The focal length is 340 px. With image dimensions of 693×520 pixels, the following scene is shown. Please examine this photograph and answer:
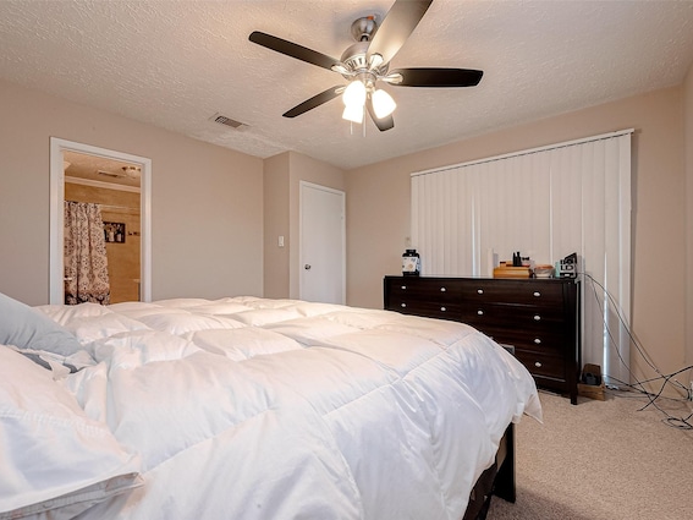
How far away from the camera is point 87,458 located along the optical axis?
1.46 ft

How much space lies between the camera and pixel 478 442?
1.01m

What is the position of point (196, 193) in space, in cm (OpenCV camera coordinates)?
(-161, -71, 363)

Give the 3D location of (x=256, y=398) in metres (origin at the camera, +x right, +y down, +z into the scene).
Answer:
(-0.18, 0.27, 0.66)

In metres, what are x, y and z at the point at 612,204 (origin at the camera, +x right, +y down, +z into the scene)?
(2.18, -0.45, 2.84)

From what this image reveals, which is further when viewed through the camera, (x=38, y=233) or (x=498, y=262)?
(x=498, y=262)

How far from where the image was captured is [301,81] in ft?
8.26

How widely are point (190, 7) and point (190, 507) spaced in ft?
7.34

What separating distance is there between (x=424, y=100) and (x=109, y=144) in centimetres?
277

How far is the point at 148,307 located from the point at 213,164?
2406 millimetres

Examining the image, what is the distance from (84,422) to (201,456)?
0.57 ft

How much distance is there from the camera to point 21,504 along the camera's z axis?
0.39m

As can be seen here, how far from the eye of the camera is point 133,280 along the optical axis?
513cm

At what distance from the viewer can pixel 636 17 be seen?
1913 mm

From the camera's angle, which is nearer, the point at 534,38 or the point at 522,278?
the point at 534,38

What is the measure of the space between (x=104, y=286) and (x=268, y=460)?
5.04 meters

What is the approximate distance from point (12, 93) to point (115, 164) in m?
1.57

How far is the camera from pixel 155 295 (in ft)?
10.8

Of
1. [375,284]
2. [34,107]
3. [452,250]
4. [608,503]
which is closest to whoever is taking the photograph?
[608,503]

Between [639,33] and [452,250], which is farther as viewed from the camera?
[452,250]

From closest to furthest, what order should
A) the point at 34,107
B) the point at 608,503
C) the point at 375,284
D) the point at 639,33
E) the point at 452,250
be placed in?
the point at 608,503, the point at 639,33, the point at 34,107, the point at 452,250, the point at 375,284

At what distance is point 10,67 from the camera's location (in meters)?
2.33

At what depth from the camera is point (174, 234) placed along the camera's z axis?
344 cm
